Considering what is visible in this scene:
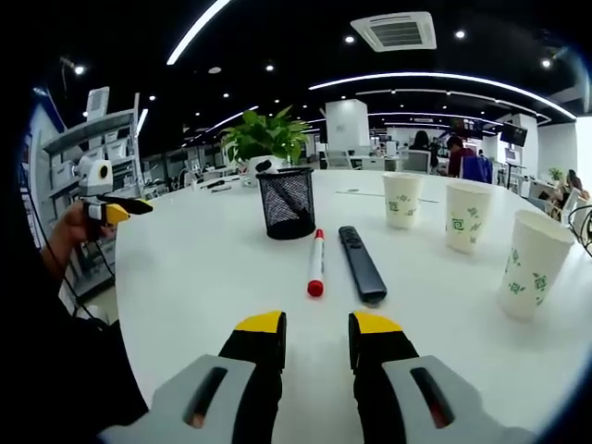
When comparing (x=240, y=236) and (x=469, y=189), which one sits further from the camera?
(x=240, y=236)

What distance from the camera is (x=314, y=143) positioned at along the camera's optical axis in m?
5.501

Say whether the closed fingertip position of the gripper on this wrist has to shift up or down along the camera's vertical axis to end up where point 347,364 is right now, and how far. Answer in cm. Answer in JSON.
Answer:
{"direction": "down", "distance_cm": 3.4}

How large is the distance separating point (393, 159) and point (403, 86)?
274.9 centimetres

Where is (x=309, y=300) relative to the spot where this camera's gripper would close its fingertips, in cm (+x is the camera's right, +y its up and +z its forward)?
(-1.3, -1.1, 3.8)

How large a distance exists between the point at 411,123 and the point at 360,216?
648.7 cm

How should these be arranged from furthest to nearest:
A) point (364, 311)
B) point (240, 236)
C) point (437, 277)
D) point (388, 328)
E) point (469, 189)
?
point (240, 236), point (469, 189), point (437, 277), point (364, 311), point (388, 328)

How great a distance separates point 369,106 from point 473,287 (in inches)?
259.10

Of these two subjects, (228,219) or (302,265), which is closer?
(302,265)

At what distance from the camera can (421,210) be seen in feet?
1.199

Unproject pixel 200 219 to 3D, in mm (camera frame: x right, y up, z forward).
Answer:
(-277, 16, 432)

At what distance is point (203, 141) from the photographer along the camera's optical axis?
512.7cm

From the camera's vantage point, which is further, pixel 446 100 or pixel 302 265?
pixel 446 100

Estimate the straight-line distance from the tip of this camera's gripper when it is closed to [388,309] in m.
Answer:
0.057

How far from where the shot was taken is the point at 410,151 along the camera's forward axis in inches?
87.95

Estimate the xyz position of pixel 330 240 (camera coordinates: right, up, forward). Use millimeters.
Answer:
(28, -21, 274)

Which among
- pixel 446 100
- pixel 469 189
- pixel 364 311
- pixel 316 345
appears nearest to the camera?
pixel 316 345

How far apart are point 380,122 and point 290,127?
5.892 metres

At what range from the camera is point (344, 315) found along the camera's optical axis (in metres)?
0.144

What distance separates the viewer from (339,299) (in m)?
0.162

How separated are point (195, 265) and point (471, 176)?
248.2cm

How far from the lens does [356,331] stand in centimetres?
8.5

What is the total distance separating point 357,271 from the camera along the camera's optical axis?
18.0 cm

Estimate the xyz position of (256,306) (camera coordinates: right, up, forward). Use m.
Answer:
(-0.049, -0.072, 0.159)

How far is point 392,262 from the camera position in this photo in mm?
207

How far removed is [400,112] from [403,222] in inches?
255.38

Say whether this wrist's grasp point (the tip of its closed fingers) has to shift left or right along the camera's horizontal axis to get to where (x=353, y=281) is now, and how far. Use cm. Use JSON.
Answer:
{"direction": "right", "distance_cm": 3.1}
